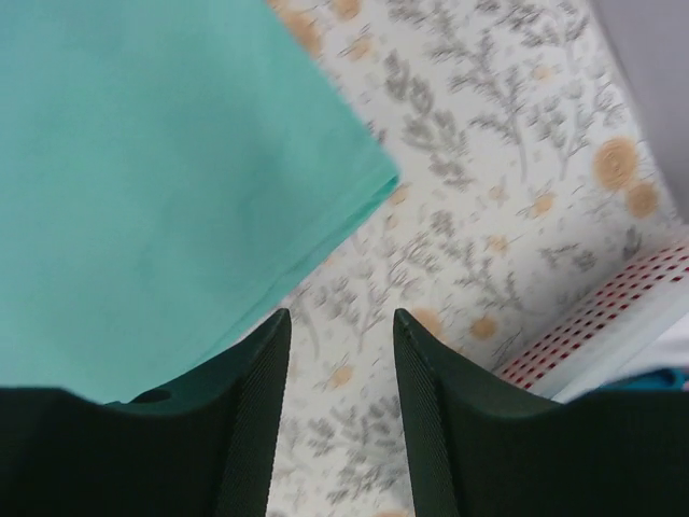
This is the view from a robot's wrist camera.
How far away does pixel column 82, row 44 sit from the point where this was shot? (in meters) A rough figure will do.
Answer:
About 0.24 meters.
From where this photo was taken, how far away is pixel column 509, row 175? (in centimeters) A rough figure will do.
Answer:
About 31 centimeters.
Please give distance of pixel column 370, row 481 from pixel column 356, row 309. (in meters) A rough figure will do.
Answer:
About 0.15 meters.
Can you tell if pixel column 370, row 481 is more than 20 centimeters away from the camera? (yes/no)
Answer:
Yes.
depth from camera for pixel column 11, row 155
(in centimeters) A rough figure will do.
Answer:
About 25 centimeters.
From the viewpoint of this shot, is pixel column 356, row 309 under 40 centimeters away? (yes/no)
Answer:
Yes.
